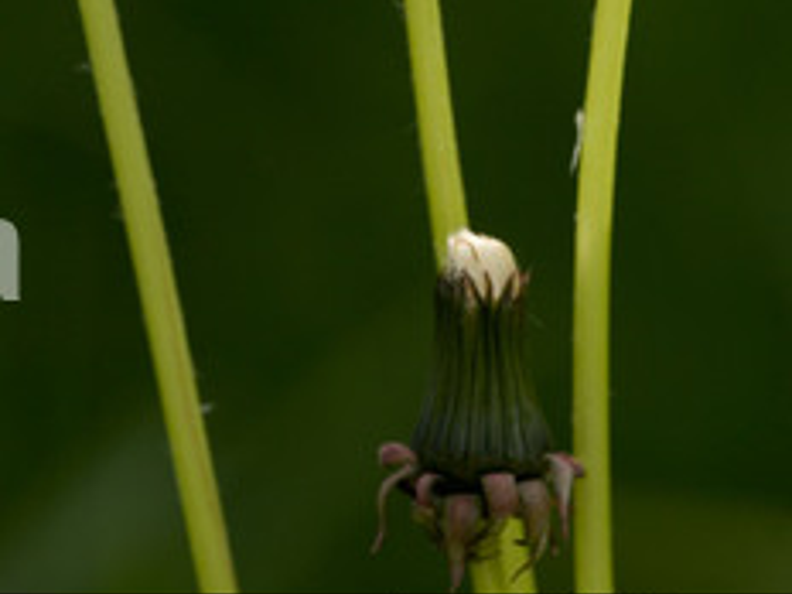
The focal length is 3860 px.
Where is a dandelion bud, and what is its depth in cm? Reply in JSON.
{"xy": [479, 418], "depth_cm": 34.8}
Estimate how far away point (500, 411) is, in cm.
34.8
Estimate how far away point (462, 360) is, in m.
0.348
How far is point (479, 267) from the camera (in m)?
0.349
